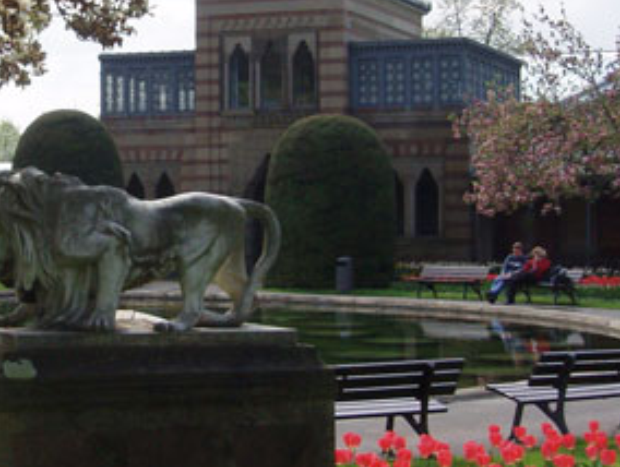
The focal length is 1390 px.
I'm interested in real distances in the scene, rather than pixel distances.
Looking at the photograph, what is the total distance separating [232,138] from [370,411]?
33241 mm

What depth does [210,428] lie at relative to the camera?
281 inches

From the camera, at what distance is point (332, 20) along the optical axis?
4317cm

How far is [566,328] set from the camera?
25396 millimetres

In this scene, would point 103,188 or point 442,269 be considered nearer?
point 103,188

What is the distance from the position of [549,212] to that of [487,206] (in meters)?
2.85

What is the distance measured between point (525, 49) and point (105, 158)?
40.3 feet

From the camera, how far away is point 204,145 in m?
44.2

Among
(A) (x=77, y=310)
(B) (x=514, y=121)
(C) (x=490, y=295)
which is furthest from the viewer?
(B) (x=514, y=121)

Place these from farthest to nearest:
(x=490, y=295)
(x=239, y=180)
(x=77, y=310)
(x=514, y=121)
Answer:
(x=239, y=180) > (x=514, y=121) > (x=490, y=295) > (x=77, y=310)

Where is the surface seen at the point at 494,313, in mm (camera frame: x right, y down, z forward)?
(3481, 1502, 27211)

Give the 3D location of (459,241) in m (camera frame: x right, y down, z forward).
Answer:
(4.40, 0.21, 42.20)

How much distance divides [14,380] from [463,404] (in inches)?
314

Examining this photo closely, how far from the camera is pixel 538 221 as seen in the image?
4150 centimetres

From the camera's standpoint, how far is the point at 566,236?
41.1 metres

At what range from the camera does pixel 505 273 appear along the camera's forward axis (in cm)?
3057

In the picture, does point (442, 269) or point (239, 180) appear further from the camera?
point (239, 180)

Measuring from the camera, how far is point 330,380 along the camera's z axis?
24.5 ft

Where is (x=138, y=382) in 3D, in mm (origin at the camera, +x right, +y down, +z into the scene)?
(-857, 748, 6957)

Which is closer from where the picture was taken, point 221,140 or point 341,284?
point 341,284

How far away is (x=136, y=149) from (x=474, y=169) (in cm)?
1133

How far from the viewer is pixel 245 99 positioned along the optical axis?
1735 inches

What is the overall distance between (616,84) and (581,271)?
4837 millimetres
